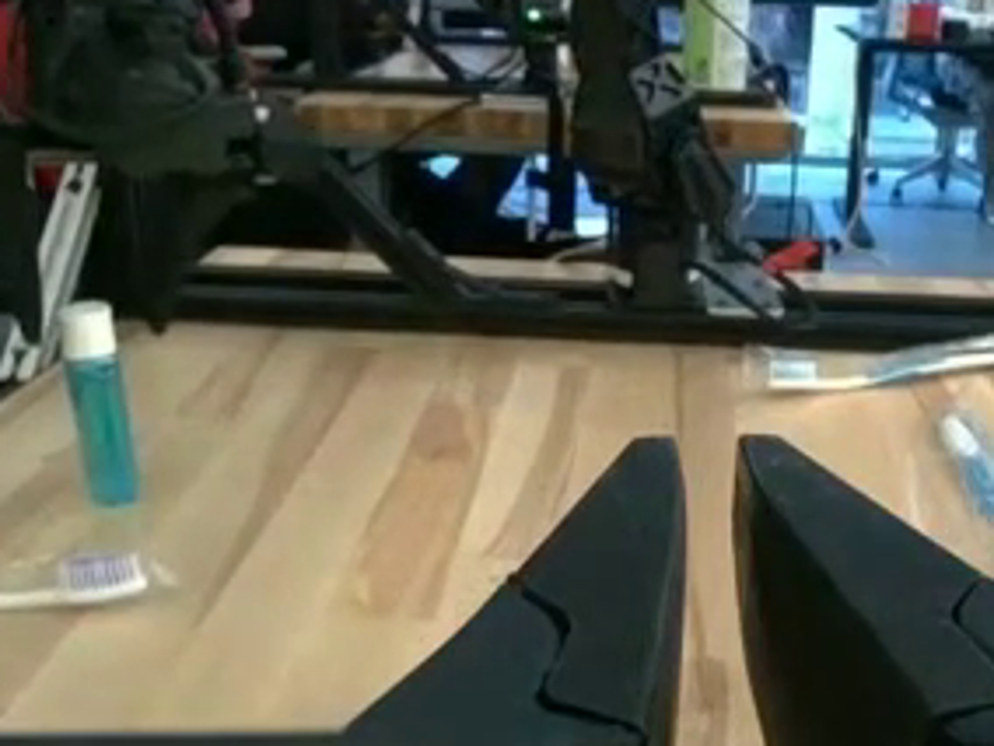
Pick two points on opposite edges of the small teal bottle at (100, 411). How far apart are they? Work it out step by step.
Physical span ≈ 9.4 cm
Edge pixels: (82, 302), (116, 506)
Span in the image = sqrt((116 - 82)^2 + (506 - 302)^2) = 207 px
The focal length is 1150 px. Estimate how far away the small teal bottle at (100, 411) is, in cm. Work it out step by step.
Distance from the camera = focal length * physical span / span in the image = 1150 * 9.4 / 207 = 52.2 cm
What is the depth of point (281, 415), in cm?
62.1
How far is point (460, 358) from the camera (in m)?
0.706
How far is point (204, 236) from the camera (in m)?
0.509
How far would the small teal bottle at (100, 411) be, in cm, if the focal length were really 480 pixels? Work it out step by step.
Distance from the camera = focal length * physical span / span in the image = 480 * 9.4 / 207 = 21.8 cm
